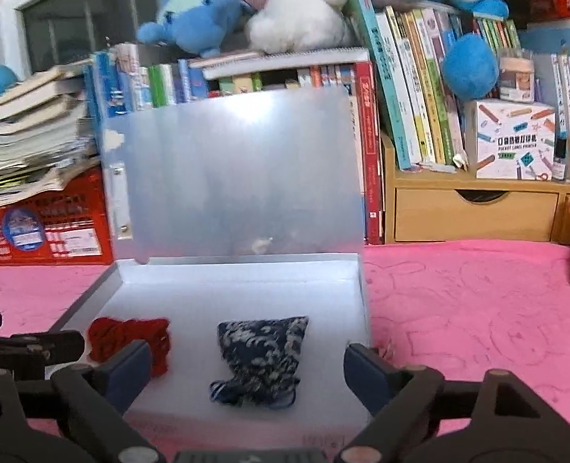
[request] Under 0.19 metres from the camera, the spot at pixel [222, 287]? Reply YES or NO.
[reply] NO.
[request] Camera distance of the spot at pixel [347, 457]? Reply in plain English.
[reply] 0.056 metres from the camera.
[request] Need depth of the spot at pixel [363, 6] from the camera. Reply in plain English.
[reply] About 0.408 metres.
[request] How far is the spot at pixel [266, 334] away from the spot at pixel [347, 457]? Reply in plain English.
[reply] My estimate is 0.250 metres.
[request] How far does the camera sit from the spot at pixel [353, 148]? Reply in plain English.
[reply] About 0.451 metres from the camera.
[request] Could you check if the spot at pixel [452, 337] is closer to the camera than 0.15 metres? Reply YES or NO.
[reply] NO.
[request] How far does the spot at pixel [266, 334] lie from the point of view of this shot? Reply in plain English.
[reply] It's roughly 0.301 metres from the lens.
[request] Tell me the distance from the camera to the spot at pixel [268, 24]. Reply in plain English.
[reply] Around 0.451 metres.
